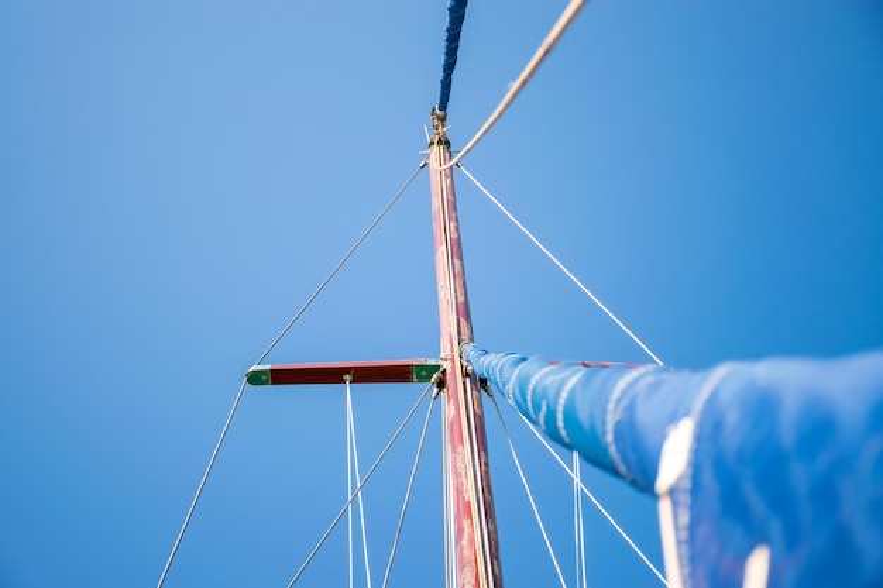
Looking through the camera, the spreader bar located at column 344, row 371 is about four hundred seven centimetres away.
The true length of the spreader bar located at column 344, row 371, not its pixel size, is one hundred seven centimetres.
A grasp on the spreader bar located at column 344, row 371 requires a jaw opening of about nine centimetres.
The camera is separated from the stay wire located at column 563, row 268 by four hundred three centimetres.
